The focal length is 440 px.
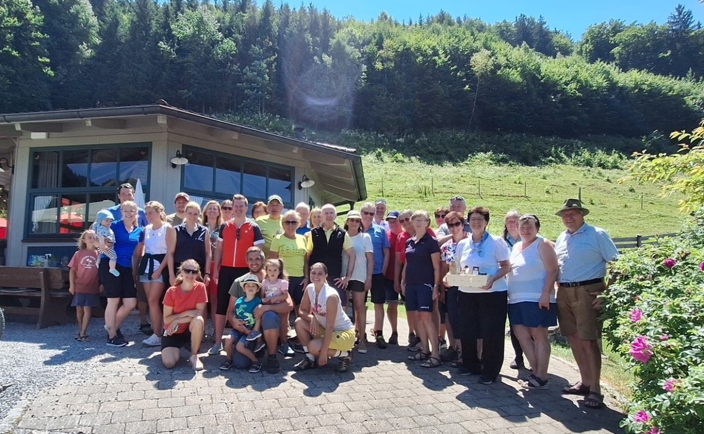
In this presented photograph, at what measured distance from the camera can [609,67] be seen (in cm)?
7838

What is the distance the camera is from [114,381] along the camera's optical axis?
3783mm

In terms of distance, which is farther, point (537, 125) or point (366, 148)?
point (537, 125)

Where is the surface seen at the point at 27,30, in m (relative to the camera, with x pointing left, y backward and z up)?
(32.44, -44.34, 18.67)

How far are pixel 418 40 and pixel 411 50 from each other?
4745 mm

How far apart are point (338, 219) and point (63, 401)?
18232mm

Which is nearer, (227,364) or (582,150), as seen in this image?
(227,364)

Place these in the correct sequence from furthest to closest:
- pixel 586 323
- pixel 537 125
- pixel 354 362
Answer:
pixel 537 125 > pixel 354 362 > pixel 586 323

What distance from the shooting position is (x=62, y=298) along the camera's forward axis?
20.3 ft

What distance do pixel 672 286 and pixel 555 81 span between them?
7699 centimetres

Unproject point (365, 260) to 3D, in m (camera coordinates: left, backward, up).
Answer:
(-0.16, -5.22, -0.51)

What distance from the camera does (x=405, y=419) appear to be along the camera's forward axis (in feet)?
11.1

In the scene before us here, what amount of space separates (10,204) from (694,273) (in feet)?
32.8

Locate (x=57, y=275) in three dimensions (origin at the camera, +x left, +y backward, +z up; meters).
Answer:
(3.95, -5.96, -0.79)

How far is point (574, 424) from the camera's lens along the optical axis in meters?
3.53

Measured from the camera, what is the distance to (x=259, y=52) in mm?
63812

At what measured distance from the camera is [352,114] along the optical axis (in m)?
60.1

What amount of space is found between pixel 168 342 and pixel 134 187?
3.97m

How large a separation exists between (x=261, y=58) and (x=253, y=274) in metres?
64.6

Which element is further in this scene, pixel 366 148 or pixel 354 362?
pixel 366 148

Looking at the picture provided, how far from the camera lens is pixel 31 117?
6.83 m

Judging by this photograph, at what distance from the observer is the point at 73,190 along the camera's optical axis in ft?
25.6

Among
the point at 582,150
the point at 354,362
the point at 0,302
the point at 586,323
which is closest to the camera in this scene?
the point at 586,323
